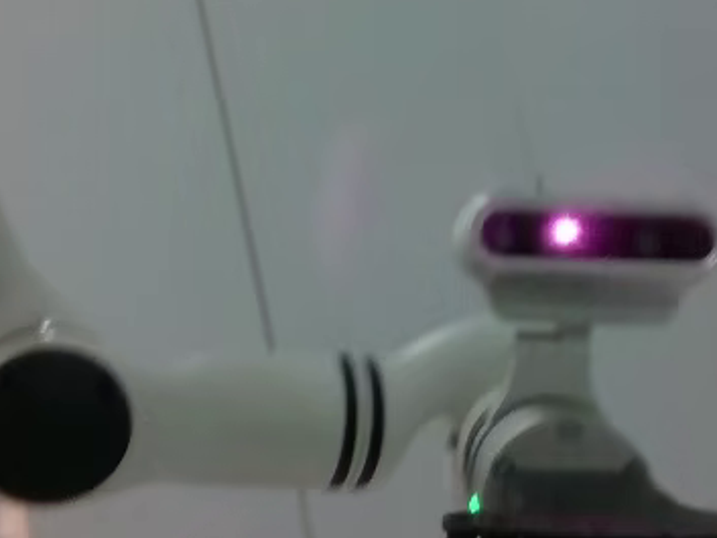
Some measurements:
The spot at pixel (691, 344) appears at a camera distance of 126 cm.
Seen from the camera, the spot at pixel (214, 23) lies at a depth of 137 cm.
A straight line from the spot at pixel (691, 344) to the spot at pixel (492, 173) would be 27 cm long.
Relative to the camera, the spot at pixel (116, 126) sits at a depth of 140 cm.
